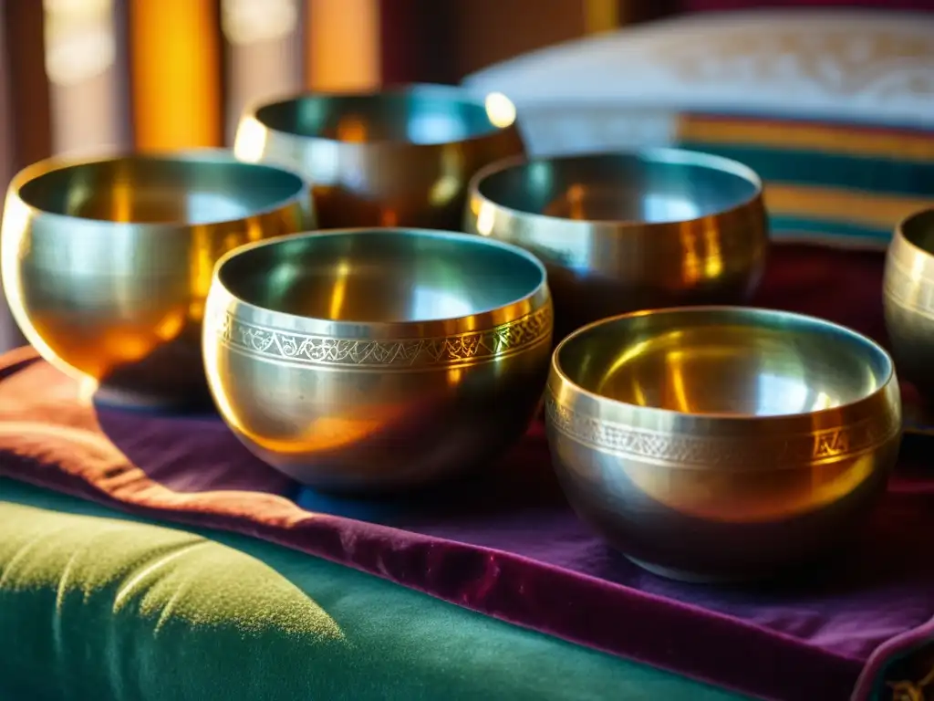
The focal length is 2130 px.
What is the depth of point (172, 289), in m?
0.935
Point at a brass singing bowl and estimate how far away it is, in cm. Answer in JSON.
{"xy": [722, 435], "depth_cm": 75.3}
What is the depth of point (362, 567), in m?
0.828
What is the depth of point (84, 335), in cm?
95.1
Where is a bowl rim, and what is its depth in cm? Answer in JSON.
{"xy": [717, 414], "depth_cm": 77.1}
